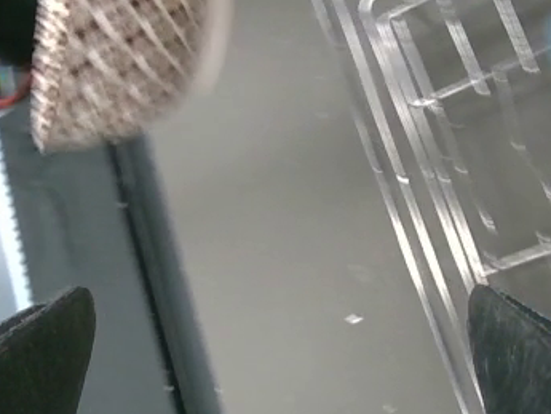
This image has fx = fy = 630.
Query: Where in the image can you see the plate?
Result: I don't see a plate.
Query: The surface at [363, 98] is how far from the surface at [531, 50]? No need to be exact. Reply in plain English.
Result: The real-world distance between the surface at [531, 50] and the surface at [363, 98] is approximately 0.11 m.
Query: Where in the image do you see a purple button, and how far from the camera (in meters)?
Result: This photo doesn't show any purple button.
